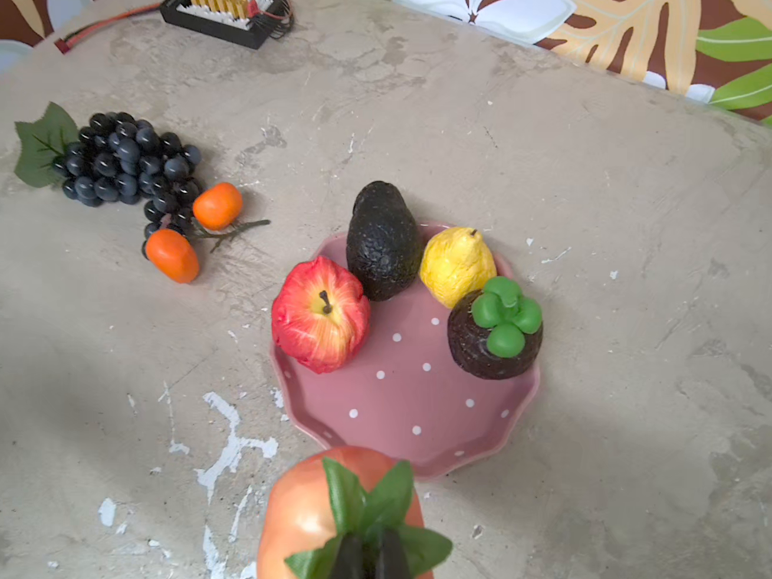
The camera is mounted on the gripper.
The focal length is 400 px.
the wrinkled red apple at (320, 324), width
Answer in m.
roughly 0.060m
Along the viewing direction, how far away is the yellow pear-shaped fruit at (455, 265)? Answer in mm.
roughly 278mm
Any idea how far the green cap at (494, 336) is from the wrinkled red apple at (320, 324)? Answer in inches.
roughly 4.2in
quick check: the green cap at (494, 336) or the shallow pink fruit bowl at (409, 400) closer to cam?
the green cap
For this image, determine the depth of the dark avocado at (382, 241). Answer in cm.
roughly 27.7cm
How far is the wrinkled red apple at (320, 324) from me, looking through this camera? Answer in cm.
roughly 24.4cm
